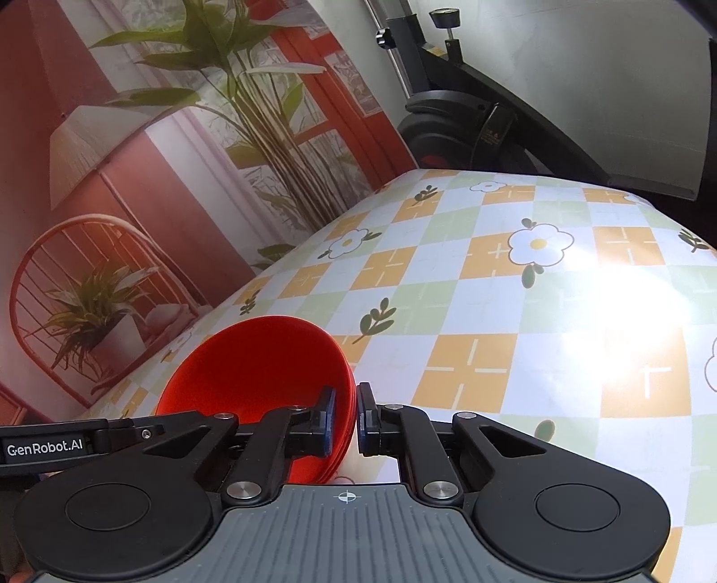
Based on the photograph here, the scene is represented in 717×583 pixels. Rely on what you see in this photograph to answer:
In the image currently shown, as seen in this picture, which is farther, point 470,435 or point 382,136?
point 382,136

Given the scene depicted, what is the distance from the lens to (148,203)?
0.52 meters

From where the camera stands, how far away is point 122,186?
18.96 inches

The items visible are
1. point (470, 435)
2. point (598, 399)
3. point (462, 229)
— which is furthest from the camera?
point (462, 229)

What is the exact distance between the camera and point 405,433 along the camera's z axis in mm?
82

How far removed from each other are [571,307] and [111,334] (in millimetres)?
767

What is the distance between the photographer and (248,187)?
0.58 m

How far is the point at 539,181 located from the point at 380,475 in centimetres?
35.1

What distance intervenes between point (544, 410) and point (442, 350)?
0.08m

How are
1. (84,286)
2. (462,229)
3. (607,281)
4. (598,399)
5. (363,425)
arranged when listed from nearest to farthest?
1. (363,425)
2. (598,399)
3. (607,281)
4. (462,229)
5. (84,286)

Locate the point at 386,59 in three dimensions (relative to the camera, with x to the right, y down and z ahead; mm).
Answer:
(134, -790, 822)

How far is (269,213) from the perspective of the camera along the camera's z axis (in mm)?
617

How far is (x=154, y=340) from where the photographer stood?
2.089 ft

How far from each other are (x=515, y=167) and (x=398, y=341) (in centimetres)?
50.1

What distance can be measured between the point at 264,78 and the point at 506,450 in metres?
0.65

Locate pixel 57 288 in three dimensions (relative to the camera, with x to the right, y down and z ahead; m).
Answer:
(-0.577, -0.050, 0.490)

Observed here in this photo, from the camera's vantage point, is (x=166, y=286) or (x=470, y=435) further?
(x=166, y=286)

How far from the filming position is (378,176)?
2.080 ft

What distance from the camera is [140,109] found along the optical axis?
43.3 cm

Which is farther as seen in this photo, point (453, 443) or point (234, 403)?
point (234, 403)

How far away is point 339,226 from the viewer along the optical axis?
474 millimetres

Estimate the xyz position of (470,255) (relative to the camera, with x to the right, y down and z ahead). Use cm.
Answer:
(10.9, -4.9, 27.1)

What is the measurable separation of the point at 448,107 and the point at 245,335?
24.37 inches
